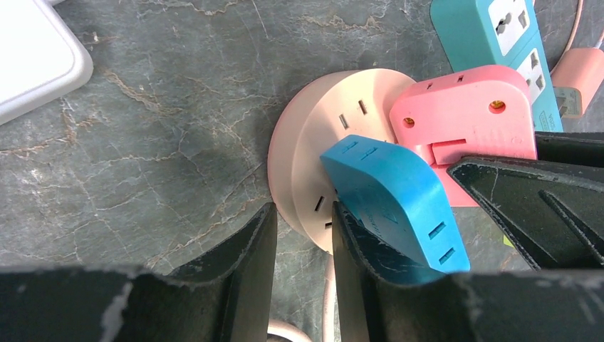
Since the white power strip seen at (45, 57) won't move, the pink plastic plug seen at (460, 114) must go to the left in the image to meet it.
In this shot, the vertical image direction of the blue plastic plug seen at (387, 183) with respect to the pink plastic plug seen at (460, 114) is down.
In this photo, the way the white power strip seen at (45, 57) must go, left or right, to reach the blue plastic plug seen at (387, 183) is right.
